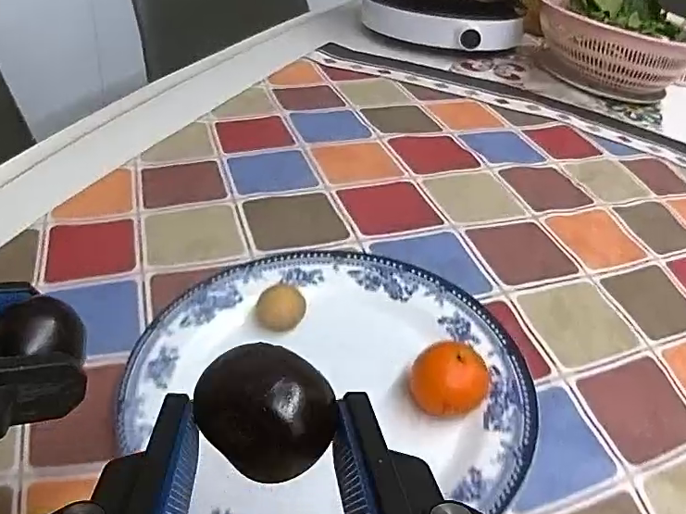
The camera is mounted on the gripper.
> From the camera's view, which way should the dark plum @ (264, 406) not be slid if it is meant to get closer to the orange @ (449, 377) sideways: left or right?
Left.
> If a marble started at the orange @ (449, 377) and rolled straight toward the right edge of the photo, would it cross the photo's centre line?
No.
